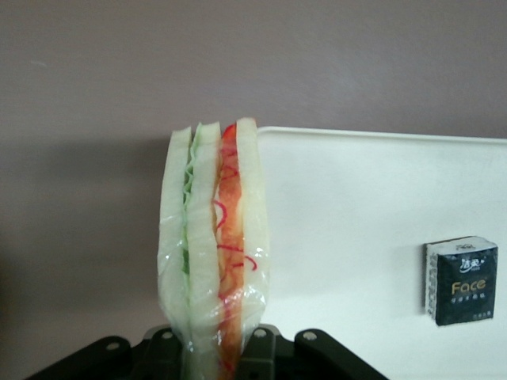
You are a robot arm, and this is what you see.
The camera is 257 millimeters above the work surface.
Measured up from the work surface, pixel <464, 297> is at 26 millimeters.
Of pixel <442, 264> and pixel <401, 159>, pixel <401, 159> is lower.
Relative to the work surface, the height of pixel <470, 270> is 26 millimeters.
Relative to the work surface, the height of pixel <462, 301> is 26 millimeters.
